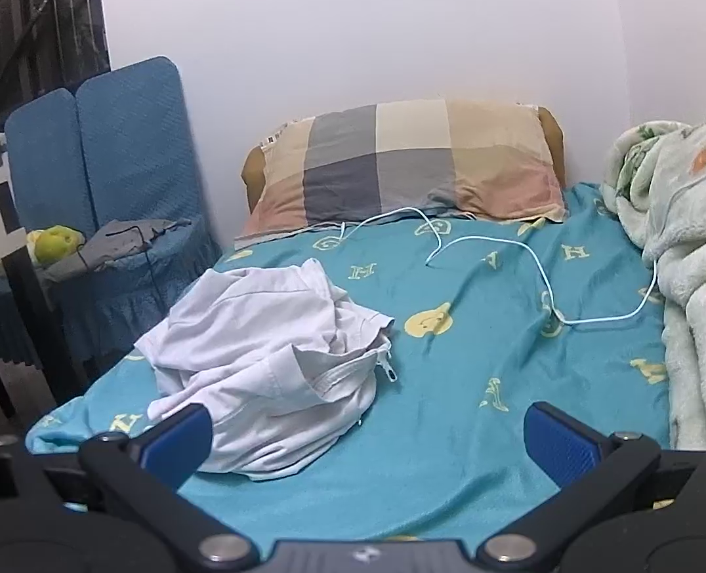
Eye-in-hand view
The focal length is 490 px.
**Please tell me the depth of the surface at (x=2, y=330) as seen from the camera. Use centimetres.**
111.3 cm

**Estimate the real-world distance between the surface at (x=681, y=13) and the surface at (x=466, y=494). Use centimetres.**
115.6 cm

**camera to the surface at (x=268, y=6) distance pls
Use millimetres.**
1232 mm

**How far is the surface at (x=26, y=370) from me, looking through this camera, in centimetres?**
150.8 cm

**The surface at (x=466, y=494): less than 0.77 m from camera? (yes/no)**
Yes

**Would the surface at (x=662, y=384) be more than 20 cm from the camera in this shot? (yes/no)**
Yes

